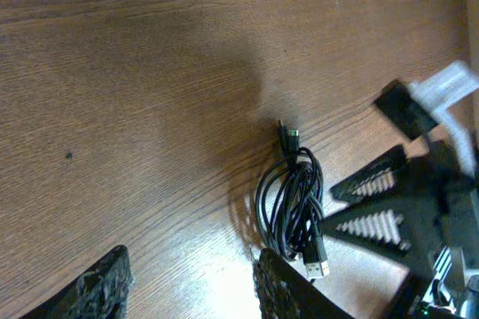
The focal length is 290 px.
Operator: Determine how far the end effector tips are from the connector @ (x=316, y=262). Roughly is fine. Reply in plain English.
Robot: roughly 21 centimetres
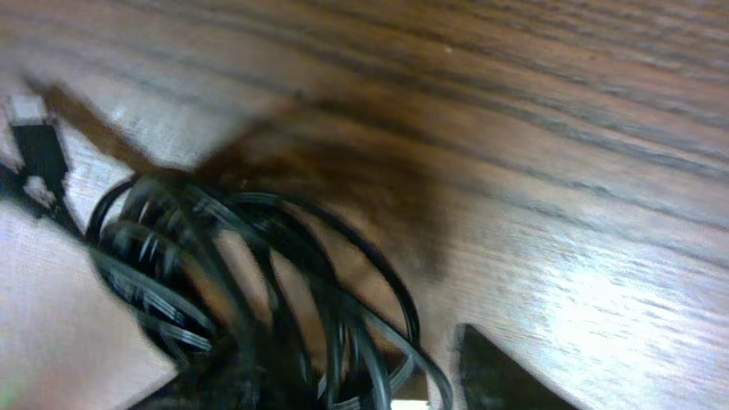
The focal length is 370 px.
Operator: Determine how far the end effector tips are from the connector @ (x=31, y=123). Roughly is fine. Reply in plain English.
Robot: roughly 12 centimetres
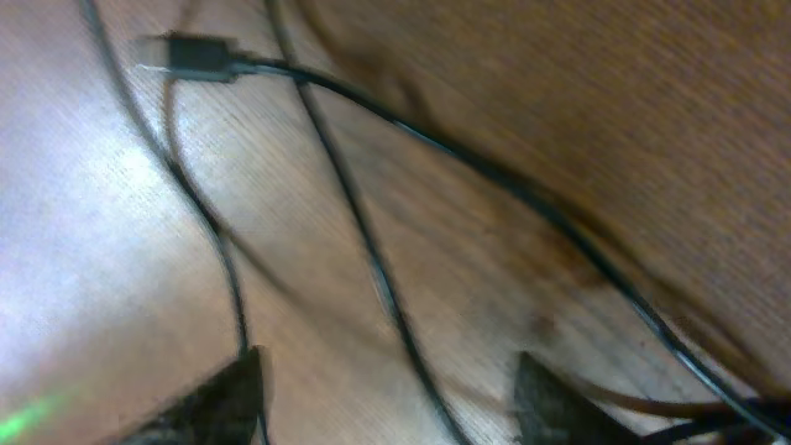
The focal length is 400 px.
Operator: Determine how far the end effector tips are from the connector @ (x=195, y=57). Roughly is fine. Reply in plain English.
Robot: roughly 11 centimetres
